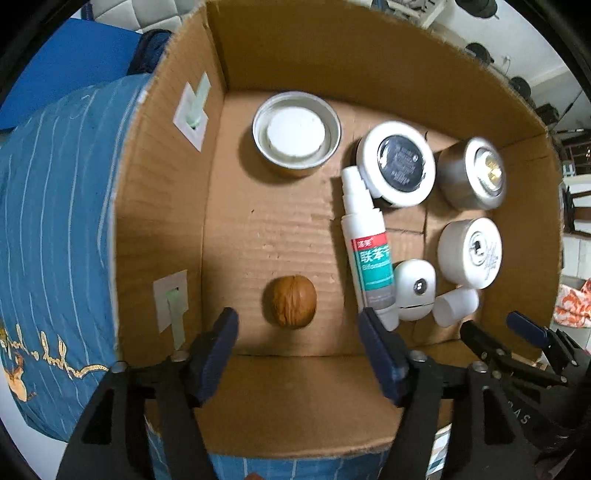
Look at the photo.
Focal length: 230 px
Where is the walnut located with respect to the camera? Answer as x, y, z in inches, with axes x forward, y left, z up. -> (5.8, 0.2, -1.3)
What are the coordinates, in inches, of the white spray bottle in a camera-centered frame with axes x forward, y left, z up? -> (6.0, -1.9, 0.2)
